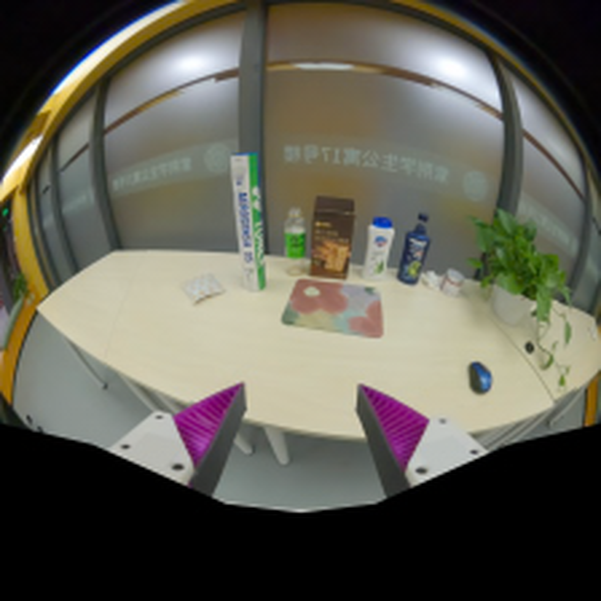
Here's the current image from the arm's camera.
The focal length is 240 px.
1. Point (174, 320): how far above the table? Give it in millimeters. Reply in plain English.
It's 0 millimeters up.
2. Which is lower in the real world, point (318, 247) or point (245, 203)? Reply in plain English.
Point (318, 247) is lower.
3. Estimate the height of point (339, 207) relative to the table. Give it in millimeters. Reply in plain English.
Its height is 232 millimeters.
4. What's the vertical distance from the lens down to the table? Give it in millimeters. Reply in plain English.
It's 409 millimeters up.
